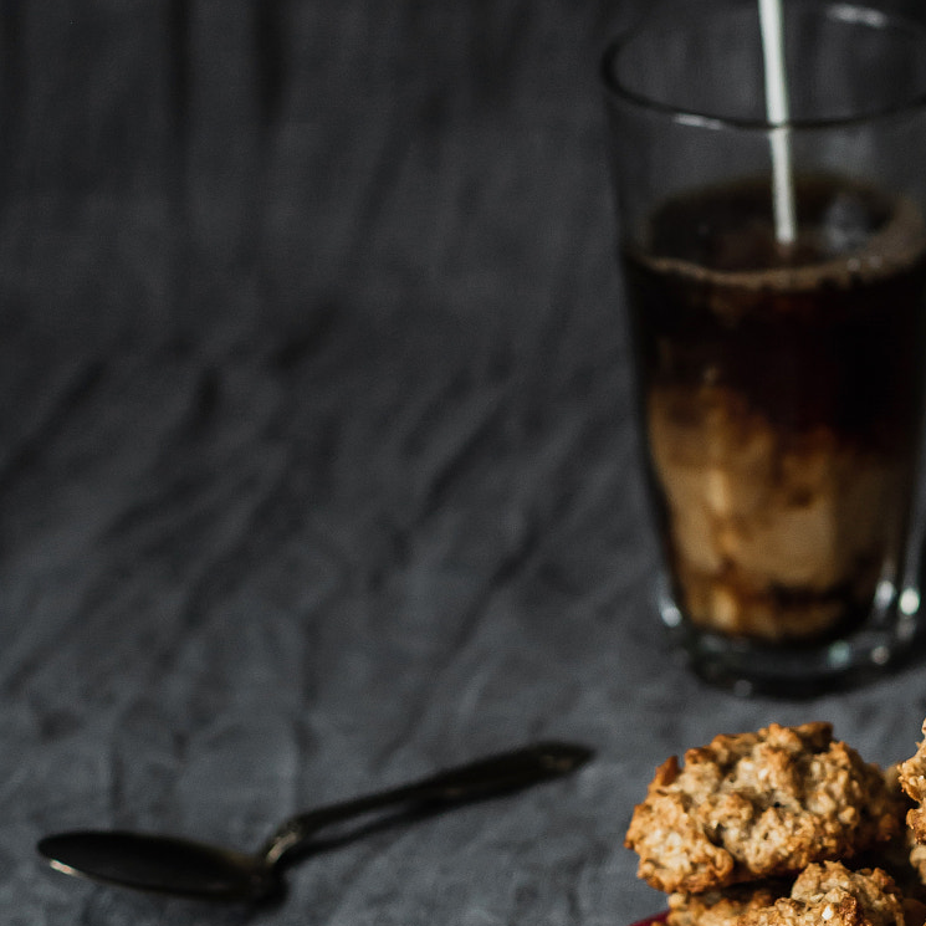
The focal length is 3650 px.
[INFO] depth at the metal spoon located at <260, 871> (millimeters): 761
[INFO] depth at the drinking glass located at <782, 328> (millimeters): 810
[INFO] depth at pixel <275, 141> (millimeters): 1069
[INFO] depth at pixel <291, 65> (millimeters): 1065
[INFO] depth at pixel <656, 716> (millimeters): 839
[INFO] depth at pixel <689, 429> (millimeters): 834
